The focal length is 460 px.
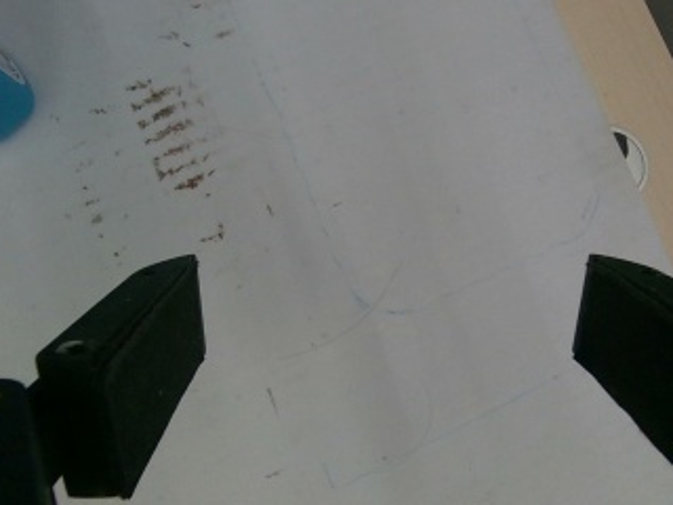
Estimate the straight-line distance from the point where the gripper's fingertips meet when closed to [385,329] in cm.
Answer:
16.1

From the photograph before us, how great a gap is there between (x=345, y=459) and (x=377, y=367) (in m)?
0.054

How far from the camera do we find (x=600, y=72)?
326 mm

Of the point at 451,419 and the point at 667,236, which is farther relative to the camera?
the point at 667,236

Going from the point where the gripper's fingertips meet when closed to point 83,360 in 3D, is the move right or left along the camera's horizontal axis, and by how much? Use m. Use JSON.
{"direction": "left", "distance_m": 0.046}

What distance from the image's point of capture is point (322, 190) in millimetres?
273

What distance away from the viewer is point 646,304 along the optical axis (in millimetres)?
76

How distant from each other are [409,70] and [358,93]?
37mm

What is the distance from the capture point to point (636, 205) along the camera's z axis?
29.6cm

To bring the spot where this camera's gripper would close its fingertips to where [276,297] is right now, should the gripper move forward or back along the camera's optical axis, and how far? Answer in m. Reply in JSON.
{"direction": "forward", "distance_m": 0.151}

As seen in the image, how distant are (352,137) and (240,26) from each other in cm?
9.7

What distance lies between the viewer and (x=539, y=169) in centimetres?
29.1

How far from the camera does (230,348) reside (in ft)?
0.843

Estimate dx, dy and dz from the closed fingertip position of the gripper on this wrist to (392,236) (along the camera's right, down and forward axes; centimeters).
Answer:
(2.2, -1.6, 16.2)

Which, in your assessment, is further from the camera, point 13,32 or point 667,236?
point 667,236

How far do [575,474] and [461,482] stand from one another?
7.2 cm

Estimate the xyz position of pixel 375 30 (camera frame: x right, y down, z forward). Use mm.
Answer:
(25, -142, 290)

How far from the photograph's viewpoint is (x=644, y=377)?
7.8 centimetres

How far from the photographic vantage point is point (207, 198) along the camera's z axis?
26.5 cm

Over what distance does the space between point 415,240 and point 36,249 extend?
8.39 inches

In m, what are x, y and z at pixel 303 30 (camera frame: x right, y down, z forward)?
(-0.020, -0.138, 0.284)

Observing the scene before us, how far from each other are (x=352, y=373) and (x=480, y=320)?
0.275ft

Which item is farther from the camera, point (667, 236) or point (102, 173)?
point (667, 236)

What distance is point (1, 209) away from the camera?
253 millimetres

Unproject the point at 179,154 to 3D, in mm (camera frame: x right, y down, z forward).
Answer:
(-91, -57, 266)

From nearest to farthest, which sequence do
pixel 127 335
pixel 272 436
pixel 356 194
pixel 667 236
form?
pixel 127 335 < pixel 272 436 < pixel 356 194 < pixel 667 236

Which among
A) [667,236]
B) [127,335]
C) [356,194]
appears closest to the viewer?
[127,335]
